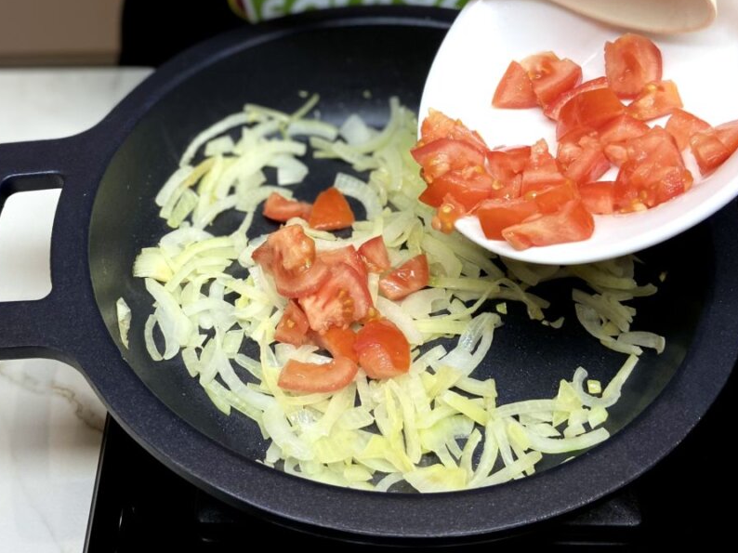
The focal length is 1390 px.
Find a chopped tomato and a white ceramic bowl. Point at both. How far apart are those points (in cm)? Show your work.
Chopped tomato: at (551, 227), depth ≈ 55.5 cm
White ceramic bowl: at (703, 64), depth ≈ 59.1 cm
Offset in the image plane ≈ 9.8 cm
Depth offset = 59.1 − 55.5 = 3.6 cm
Total distance = √(offset in the image plane² + depth offset²) = √(9.8² + 3.6²) = 10.4 cm
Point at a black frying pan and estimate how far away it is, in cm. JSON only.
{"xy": [513, 358], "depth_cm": 60.1}
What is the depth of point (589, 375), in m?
0.588
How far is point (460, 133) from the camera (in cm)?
60.0
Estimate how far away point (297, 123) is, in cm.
70.5
